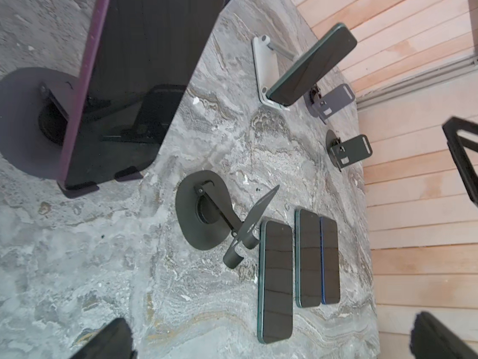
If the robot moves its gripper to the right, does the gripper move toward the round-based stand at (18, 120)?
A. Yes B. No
B.
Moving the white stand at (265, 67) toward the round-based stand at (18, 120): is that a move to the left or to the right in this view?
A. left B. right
A.
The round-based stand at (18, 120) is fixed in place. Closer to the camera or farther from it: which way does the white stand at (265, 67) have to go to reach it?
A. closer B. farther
A.
